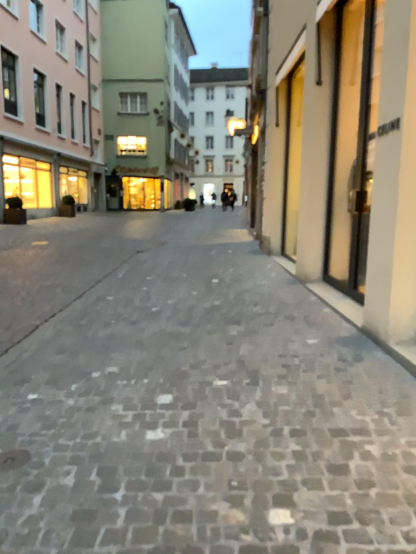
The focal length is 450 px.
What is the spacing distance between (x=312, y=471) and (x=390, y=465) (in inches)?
14.6

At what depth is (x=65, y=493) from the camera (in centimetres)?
188

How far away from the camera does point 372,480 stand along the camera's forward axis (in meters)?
1.95

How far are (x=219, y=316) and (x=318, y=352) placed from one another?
4.47 feet

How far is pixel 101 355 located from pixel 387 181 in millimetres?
2618

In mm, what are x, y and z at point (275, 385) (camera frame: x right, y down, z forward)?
(444, 746, 2955)

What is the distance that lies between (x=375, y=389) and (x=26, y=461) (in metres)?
2.06

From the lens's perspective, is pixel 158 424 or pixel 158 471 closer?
pixel 158 471

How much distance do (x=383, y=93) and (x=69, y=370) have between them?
3.11 m

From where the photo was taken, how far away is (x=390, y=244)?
138 inches

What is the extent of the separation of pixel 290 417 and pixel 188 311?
2.49m

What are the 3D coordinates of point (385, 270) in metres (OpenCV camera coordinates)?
(1.39, 0.00, 3.53)

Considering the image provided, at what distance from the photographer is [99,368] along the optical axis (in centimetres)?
331

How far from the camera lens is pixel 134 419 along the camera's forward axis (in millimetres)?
2512

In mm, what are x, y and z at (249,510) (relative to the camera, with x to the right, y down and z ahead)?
(164, 936, 1767)

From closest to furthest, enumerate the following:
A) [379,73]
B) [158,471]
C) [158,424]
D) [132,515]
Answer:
[132,515] → [158,471] → [158,424] → [379,73]

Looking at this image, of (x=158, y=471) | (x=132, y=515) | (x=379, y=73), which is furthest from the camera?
(x=379, y=73)

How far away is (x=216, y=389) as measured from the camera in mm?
2910

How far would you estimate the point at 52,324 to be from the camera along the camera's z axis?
4457 millimetres

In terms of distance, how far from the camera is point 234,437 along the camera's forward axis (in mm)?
2312

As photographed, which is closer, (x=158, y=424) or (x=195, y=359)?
(x=158, y=424)

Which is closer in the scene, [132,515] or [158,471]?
[132,515]

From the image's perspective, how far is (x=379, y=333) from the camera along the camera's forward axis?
11.8ft
